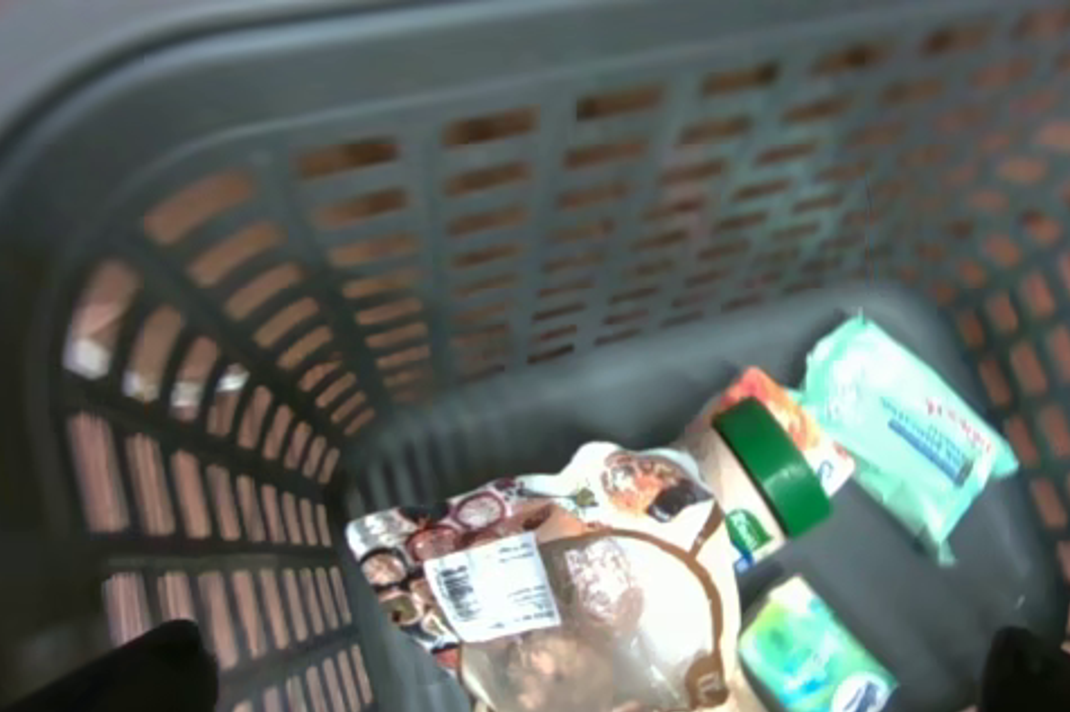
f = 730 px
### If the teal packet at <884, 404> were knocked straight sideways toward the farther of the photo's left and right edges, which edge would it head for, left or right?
left

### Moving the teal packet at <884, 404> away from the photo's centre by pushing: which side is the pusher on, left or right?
left

